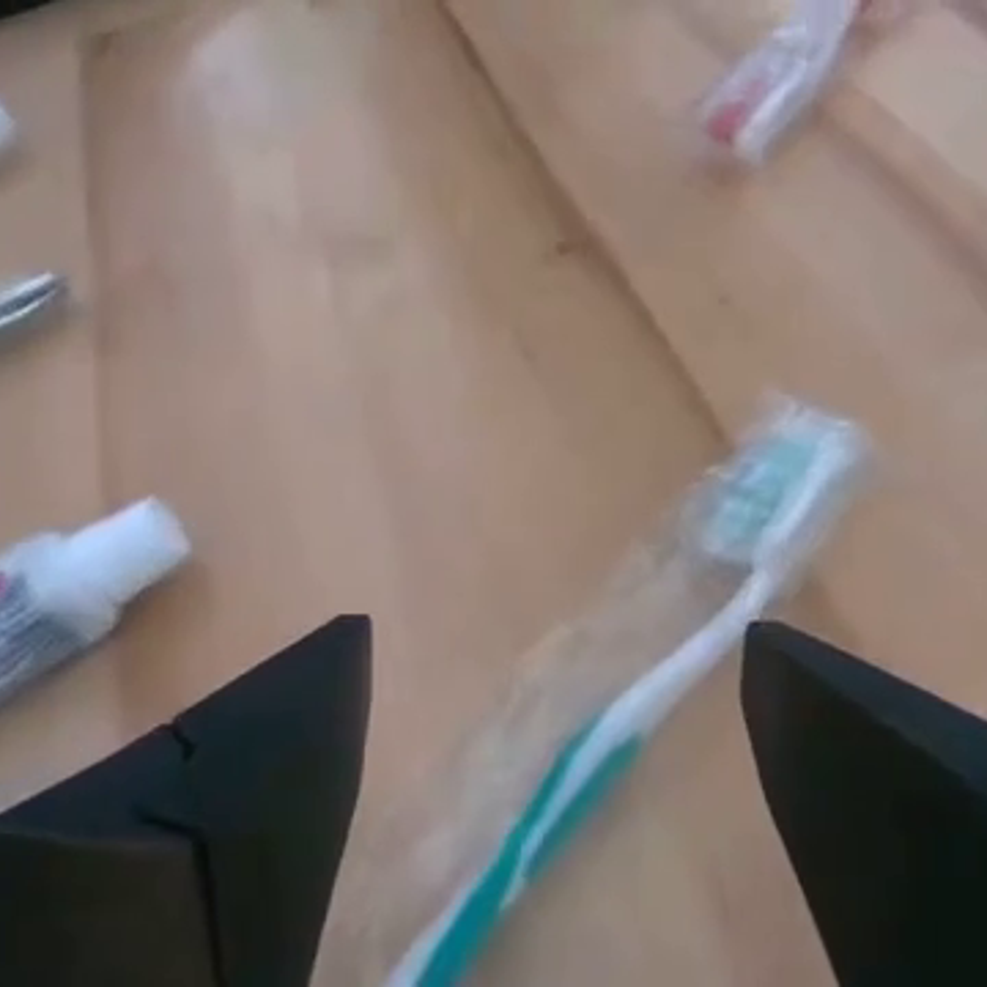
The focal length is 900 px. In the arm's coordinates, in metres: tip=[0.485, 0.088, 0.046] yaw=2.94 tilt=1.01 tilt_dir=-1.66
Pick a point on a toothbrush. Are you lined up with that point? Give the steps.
Toothbrush: pixel (758, 522)
Spot straight below the gripper: (608, 794)
Offset right in the image ≈ 0.031 m
Offset up in the image ≈ 0.044 m
Image right, in the arm's axes = (cos(yaw), sin(yaw)) = (cos(2.94), sin(2.94)) = (-0.980, 0.200)
Image up, in the arm's axes = (-sin(yaw), cos(yaw)) = (-0.200, -0.980)
Move = offset right * image right + offset up * image up = 0.031 * (-0.980, 0.200) + 0.044 * (-0.200, -0.980) = (-0.039, -0.037) m
New position = tip + move = (0.485, 0.088) + (-0.039, -0.037) = (0.446, 0.051) m
Length of the move = sqrt((-0.039)^2 + (-0.037)^2) = 0.054 m
Lined up (within 0.02 m)? 0.054 >= 0.02, so no
